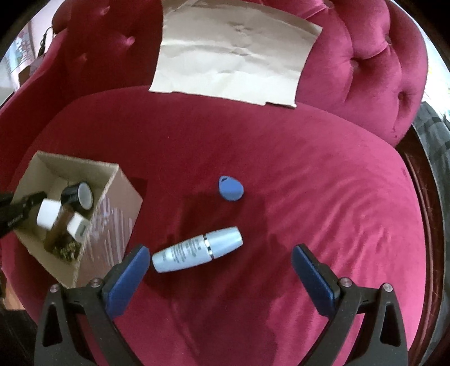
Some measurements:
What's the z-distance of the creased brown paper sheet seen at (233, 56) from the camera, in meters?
0.271 m from the camera.
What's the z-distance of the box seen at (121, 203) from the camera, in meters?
0.147 m from the camera.
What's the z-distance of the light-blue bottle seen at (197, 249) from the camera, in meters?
0.150 m from the camera.
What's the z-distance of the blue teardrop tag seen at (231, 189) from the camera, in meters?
0.199 m from the camera.
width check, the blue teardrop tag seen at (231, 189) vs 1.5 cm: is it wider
Yes
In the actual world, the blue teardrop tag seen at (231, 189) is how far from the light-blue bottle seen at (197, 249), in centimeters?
About 8.1 cm.
